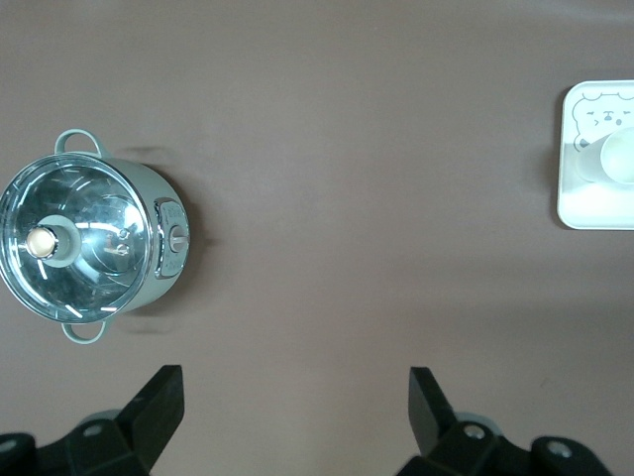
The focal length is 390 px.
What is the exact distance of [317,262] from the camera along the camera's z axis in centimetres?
63.9

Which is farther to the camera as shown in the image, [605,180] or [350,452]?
[350,452]

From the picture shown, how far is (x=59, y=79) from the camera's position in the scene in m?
0.661

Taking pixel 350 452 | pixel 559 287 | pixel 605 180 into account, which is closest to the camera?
pixel 605 180

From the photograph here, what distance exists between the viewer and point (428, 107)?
1.980 feet

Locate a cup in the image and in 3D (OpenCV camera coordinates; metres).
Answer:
(599, 164), at (0.390, -0.109, 0.530)

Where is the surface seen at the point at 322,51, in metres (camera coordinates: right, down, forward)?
(0.004, -0.307, 0.614)

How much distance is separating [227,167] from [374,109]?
25.9 cm

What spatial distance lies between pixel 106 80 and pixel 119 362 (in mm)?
495

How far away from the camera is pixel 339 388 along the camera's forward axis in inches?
25.62

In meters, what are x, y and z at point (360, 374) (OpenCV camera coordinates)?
(0.067, 0.222, 0.645)

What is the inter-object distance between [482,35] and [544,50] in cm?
9.5

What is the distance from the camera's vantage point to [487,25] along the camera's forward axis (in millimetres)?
586

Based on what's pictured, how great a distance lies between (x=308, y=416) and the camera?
2.165 ft

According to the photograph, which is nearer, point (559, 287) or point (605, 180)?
point (605, 180)

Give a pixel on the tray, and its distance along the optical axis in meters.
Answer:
(594, 208), 0.583 meters

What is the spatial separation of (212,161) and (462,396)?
1.871ft

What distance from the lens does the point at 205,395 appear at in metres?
0.676

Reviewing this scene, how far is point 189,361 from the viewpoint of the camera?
0.674 meters
